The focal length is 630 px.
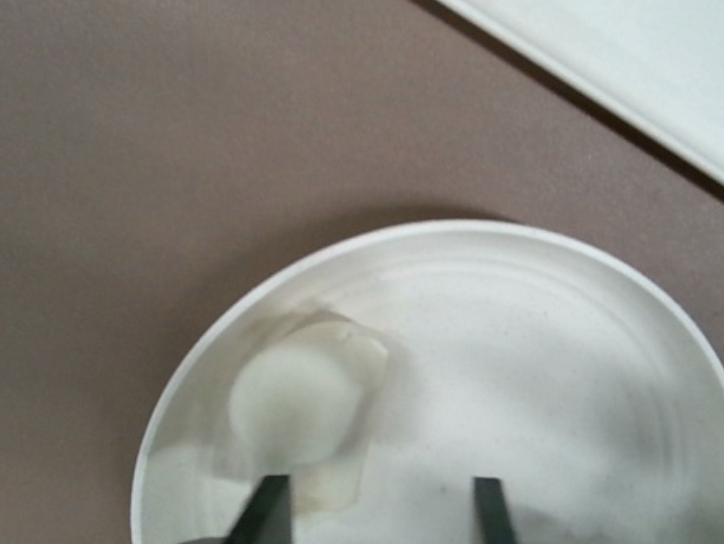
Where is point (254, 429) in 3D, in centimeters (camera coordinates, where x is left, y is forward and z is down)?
(3.3, 19.4, 4.8)

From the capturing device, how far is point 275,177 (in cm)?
19.2

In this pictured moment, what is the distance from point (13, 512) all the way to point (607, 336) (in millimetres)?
203

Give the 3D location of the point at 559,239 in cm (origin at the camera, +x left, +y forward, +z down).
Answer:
(-5.7, 17.9, -0.9)

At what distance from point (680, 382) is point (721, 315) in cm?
3.0

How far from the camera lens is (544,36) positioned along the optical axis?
7.07 inches

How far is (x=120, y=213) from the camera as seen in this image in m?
0.194

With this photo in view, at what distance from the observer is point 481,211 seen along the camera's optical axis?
0.196m

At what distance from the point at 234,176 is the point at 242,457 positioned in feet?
0.290

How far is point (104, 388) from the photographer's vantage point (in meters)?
0.205

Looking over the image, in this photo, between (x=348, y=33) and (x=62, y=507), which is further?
(x=62, y=507)

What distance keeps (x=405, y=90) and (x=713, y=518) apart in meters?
0.174

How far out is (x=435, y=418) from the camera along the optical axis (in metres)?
0.207

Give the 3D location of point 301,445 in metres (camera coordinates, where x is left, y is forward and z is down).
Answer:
(0.019, 0.196, 0.054)

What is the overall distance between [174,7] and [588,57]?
11.8 centimetres

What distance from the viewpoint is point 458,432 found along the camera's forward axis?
0.208m

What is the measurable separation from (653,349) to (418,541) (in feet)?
0.343

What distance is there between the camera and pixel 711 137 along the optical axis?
18.5 centimetres

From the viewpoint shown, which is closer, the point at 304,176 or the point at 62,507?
the point at 304,176

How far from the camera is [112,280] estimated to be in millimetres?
198
